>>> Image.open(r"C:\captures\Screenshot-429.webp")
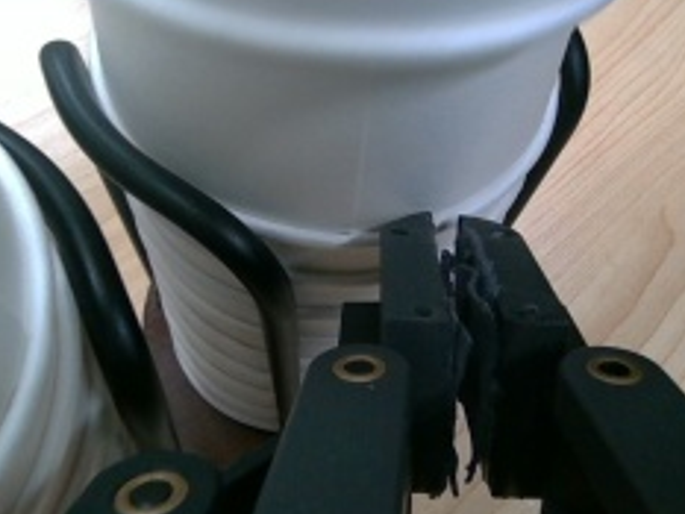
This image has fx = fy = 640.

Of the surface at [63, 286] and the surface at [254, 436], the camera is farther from the surface at [254, 436].
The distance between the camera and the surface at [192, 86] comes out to 9.0 centimetres.
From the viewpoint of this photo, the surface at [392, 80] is 8.2 centimetres away.
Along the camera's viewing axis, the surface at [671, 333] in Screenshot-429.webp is 24.3 centimetres out.
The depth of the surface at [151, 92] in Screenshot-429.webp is 9.6 centimetres.
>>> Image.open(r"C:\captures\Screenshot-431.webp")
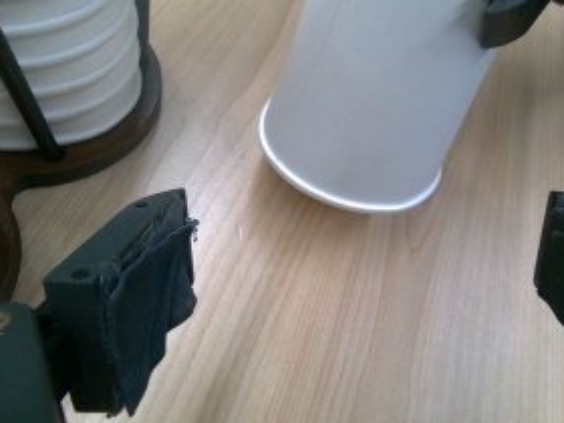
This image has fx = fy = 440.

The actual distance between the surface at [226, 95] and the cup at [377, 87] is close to 11.1 centimetres.
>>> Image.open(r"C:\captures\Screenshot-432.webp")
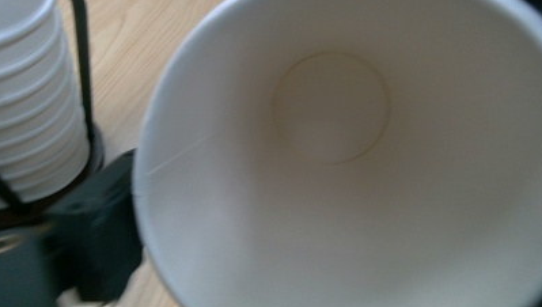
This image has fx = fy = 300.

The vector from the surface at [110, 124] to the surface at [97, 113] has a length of 1.6 centimetres.
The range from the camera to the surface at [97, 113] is 24.9 centimetres.
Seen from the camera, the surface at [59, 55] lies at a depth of 14.4 centimetres.
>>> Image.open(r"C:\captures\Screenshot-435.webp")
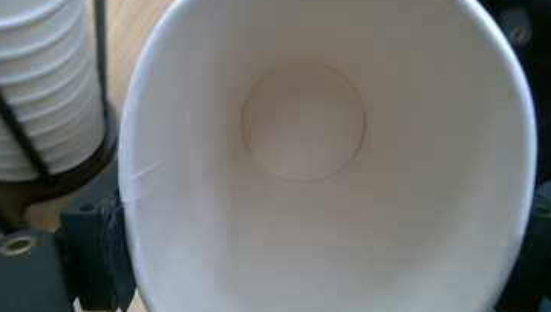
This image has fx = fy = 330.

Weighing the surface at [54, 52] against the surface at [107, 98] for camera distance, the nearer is the surface at [54, 52].
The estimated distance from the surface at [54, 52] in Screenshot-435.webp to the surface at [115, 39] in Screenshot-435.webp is 17.4 centimetres.
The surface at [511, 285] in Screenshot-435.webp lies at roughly 7.1 centimetres from the camera.
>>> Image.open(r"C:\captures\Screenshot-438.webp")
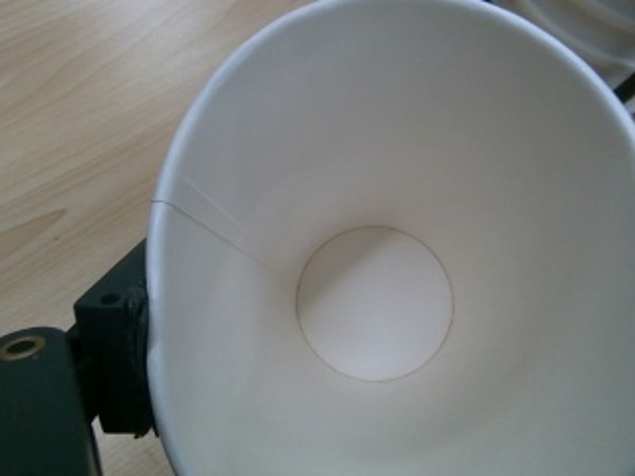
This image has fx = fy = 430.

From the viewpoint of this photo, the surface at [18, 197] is 19.4 centimetres away.
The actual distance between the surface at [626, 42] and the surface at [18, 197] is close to 31.4 centimetres.
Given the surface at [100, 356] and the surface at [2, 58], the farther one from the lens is the surface at [2, 58].
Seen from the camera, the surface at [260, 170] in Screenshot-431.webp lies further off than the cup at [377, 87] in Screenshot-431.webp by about 7.1 centimetres.
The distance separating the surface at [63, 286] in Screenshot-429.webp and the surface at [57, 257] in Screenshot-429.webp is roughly 0.5 centimetres.
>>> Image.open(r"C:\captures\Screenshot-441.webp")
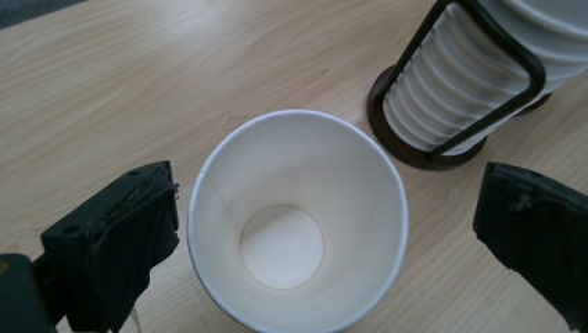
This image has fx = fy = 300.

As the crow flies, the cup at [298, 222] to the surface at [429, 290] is 10.6 centimetres.
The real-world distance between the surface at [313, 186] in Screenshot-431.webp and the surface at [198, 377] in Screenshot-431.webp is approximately 8.5 centimetres.
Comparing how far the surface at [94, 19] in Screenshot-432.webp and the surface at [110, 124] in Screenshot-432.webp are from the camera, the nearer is the surface at [110, 124] in Screenshot-432.webp.
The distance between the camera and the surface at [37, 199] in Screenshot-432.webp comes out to 18.3 centimetres.
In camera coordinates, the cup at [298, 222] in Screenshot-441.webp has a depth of 21.7 centimetres.
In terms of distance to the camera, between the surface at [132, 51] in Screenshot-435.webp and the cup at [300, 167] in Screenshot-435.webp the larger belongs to the surface at [132, 51] in Screenshot-435.webp.
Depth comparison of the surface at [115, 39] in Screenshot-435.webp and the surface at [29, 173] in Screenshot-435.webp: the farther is the surface at [115, 39] in Screenshot-435.webp.
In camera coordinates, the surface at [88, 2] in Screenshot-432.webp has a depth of 33.1 centimetres.
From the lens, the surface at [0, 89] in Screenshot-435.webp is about 13.6 centimetres away.
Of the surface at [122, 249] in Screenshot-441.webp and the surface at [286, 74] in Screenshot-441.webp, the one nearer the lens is the surface at [122, 249] in Screenshot-441.webp.
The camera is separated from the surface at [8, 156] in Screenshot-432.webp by 14.8 centimetres.
